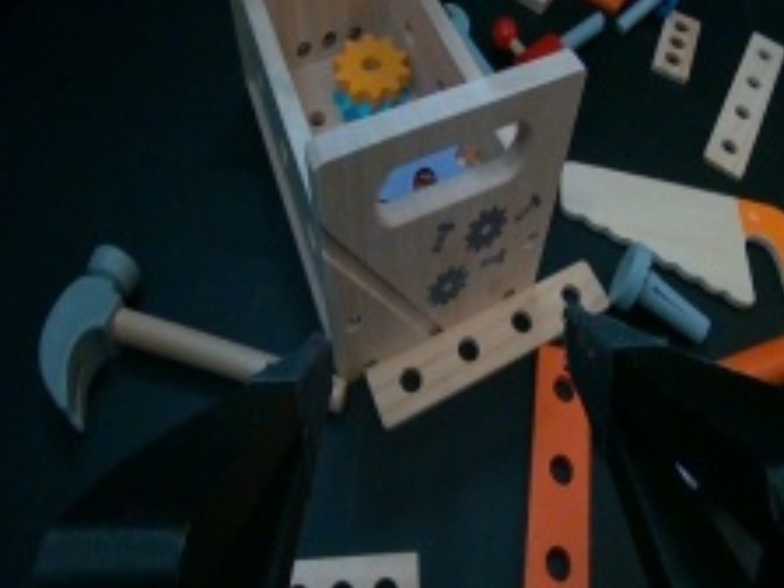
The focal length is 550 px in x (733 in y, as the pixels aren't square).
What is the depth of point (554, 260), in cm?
33.1
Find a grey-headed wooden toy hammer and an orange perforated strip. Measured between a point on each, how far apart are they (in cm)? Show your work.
Grey-headed wooden toy hammer: at (89, 320), depth ~ 26.8 cm
Orange perforated strip: at (558, 558), depth ~ 25.3 cm
Difference across the image ~ 24.2 cm
Depth difference = 26.8 - 25.3 = 1.5 cm
Distance = sqrt(difference across the image**2 + depth difference**2) = sqrt(24.2**2 + 1.5**2) = 24.2 cm
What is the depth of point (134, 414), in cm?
27.0
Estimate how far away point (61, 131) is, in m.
0.354
